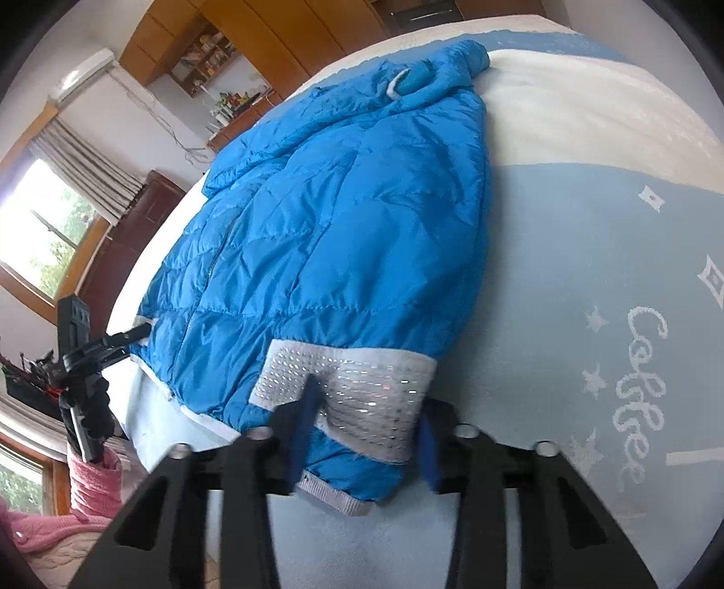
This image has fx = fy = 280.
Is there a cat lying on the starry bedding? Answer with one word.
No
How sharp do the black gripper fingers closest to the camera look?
Blurry and out of focus
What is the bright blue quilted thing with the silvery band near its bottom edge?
It is a puffy padded jacket.
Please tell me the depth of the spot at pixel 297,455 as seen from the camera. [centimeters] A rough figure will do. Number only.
8
